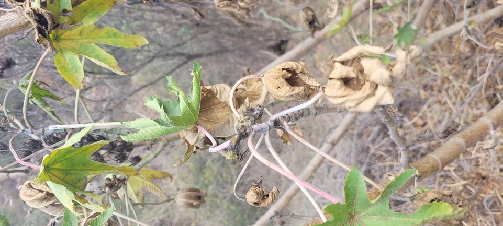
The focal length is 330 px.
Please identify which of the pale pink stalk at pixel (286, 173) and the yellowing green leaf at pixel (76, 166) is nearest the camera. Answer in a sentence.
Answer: Depth-wise, of the pale pink stalk at pixel (286, 173) and the yellowing green leaf at pixel (76, 166), the nearer is the pale pink stalk.
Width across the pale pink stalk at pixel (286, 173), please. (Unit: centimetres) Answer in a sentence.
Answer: The pale pink stalk at pixel (286, 173) measures 0.4 centimetres across.
